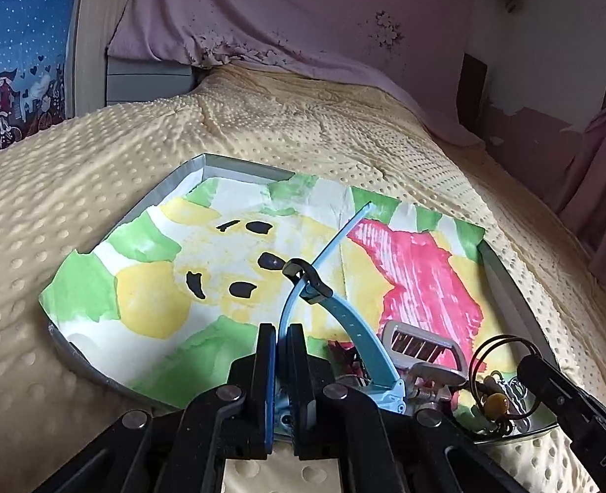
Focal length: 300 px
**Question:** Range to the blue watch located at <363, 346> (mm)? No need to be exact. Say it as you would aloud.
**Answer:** One hundred twenty-one millimetres.

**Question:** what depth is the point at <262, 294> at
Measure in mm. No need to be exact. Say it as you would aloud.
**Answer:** Two hundred two millimetres.

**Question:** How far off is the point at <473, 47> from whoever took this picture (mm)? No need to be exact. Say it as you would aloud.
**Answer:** One thousand two hundred thirty-two millimetres.

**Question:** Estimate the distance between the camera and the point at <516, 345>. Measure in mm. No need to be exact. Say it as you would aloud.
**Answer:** Two hundred twenty-seven millimetres.

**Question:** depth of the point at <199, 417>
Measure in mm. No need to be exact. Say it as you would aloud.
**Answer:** Sixty-one millimetres.

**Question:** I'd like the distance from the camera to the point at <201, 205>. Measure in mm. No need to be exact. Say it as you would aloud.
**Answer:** Two hundred sixty-eight millimetres.

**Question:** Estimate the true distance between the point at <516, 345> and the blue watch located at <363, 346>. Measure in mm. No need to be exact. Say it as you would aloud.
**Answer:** Two hundred seventeen millimetres.

